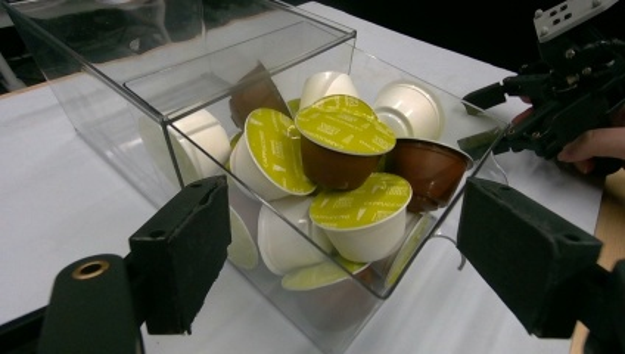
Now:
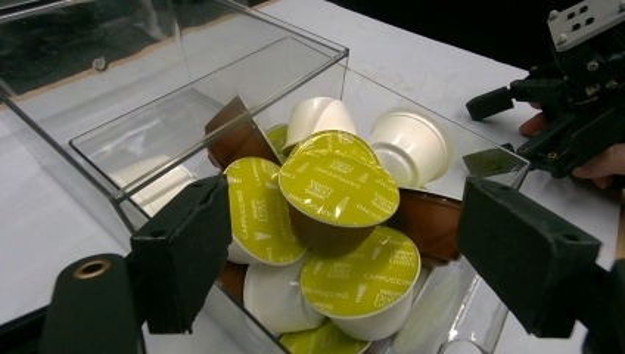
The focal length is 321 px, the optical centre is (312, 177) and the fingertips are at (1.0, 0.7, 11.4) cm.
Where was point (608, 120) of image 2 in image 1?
[585, 104]
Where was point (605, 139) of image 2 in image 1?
[583, 122]
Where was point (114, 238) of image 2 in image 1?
[139, 195]
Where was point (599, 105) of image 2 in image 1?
[577, 91]
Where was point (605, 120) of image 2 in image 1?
[582, 104]
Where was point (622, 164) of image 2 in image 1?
[601, 146]
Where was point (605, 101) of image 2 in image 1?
[583, 87]
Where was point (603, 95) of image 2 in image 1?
[581, 83]
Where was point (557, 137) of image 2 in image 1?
[541, 120]
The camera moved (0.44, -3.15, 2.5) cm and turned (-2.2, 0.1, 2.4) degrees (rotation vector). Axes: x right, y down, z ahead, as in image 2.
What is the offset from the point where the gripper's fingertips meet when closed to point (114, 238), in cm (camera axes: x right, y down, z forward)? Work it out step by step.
In image 1: (139, 195)
Lens distortion: small
Without the rotation = (139, 195) rotated by (2.2, -0.1, -2.4) degrees = (139, 190)
Parallax in y = 190 - 238 = -48 px
Pixels from centre = 190 - 177 = 13 px
Depth = (focal length * move down - pixels from centre * move ahead) / parallax = (321 * (-3.15) - 13 * 2.5) / (-48) = (-1011.15 - 32.5) / (-48) = -1043.65 / (-48) = 21.7 cm
Right of the camera ≈ -13.6 cm
Down from the camera ≈ 4.2 cm
Offset = (right, down, depth) - fingertips = (-13.6, 4.2, 21.7) - (1.0, 0.7, 11.4) = (-14.6, 3.5, 10.3) cm
Would closing now pinch that exact spot? no
